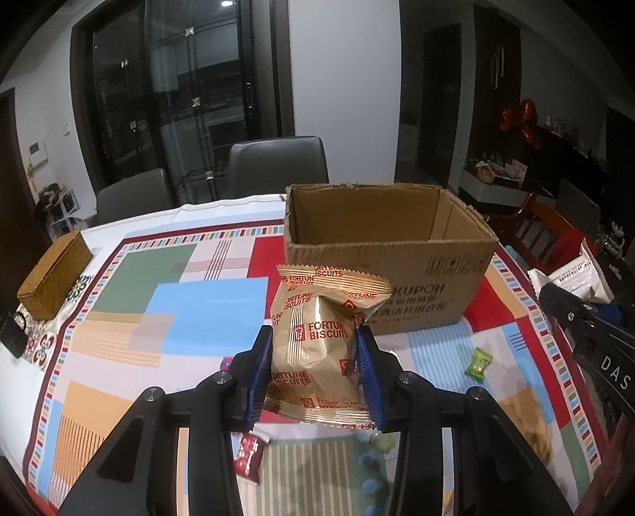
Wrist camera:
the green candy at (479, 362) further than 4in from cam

Yes.

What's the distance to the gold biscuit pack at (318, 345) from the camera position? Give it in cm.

Approx. 9.2cm.

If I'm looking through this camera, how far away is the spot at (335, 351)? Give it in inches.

Approx. 3.6in.

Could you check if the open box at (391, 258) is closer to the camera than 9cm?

No.

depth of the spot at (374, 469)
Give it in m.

Approx. 0.183m.

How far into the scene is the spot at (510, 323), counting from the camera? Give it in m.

Approx. 0.299m.

